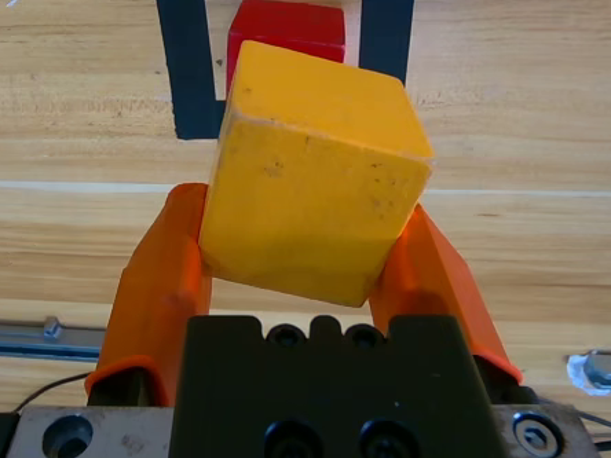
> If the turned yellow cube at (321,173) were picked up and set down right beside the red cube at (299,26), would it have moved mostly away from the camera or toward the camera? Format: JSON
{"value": "away from the camera"}
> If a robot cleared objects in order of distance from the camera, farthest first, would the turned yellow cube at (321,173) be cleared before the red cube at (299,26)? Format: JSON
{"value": "no"}
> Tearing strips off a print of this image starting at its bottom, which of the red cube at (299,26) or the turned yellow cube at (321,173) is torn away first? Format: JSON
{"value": "the turned yellow cube"}
